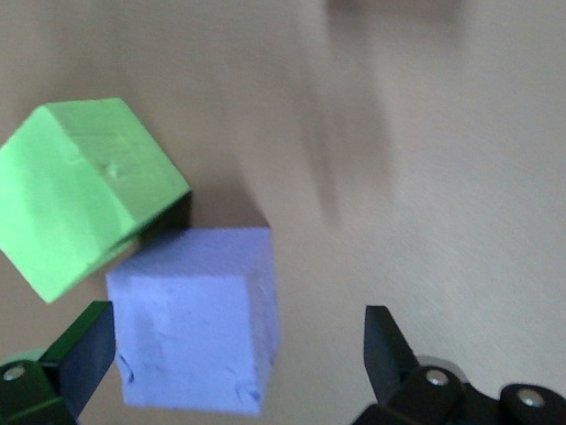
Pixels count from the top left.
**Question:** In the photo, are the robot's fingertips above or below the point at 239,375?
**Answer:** above

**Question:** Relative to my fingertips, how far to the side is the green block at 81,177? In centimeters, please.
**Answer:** left by 6.2 cm

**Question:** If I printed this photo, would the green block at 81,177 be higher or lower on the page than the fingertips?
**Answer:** higher

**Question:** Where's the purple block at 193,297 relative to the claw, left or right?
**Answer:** left

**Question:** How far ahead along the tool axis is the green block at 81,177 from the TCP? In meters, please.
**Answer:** 0.005 m

